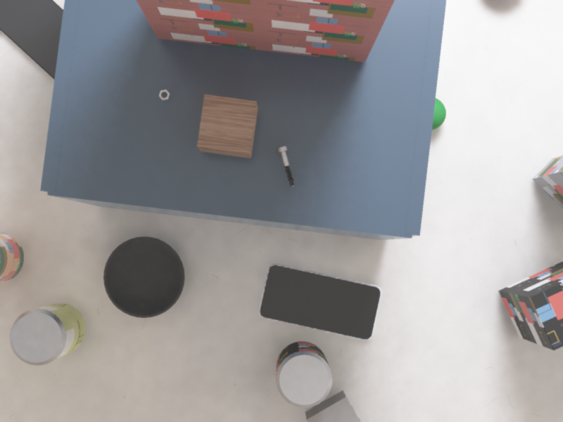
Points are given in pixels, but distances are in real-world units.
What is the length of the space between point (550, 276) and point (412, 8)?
1.311ft

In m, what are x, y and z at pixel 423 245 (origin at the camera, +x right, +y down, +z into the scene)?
(0.184, 0.045, 1.239)

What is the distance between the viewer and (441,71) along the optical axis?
4.094 feet

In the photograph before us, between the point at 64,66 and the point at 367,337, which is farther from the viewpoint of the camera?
the point at 367,337

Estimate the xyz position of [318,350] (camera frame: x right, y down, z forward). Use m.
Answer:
(0.046, 0.172, 1.177)

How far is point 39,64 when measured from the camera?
4.063 feet

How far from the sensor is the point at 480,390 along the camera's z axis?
48.54 inches

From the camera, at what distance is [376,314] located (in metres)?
1.228

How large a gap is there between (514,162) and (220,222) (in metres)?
0.390

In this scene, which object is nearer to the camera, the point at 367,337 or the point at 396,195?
the point at 396,195

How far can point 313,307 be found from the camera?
1228 mm

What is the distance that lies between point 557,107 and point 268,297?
451mm

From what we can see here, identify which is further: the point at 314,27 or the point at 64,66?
the point at 64,66

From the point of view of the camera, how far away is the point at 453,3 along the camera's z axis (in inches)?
49.25

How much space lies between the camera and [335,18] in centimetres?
79.4

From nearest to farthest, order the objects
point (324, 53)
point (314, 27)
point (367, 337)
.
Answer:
point (314, 27) → point (324, 53) → point (367, 337)

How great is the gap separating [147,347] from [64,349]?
0.138 metres

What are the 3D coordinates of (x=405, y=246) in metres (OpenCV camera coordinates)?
(0.161, 0.046, 1.239)

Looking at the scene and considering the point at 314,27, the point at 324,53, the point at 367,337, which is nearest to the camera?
the point at 314,27

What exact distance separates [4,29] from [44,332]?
0.406 m

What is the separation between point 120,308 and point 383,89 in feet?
1.515

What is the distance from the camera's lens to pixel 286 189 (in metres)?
0.955

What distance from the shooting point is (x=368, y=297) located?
1.229 m
